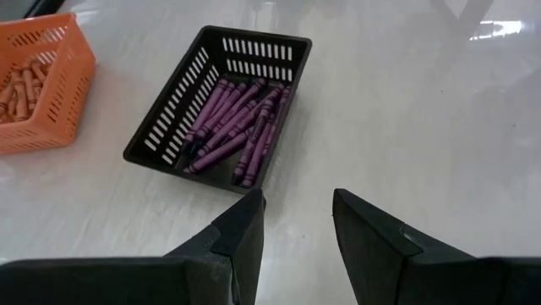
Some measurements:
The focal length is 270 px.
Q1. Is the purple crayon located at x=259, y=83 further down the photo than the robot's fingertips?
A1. No.

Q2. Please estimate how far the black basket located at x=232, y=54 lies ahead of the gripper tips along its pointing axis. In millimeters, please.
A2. Roughly 212 mm.

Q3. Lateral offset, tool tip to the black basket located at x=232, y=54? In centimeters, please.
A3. Left by 5.4 cm.

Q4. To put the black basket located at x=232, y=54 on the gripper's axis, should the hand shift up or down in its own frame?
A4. Up.

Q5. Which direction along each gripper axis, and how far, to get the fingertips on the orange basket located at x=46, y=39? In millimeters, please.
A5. Left by 273 mm / up by 74 mm / forward by 242 mm.

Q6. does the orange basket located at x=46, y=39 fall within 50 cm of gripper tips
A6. Yes.

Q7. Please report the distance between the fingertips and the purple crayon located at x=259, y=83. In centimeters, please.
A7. Roughly 20.8 cm.

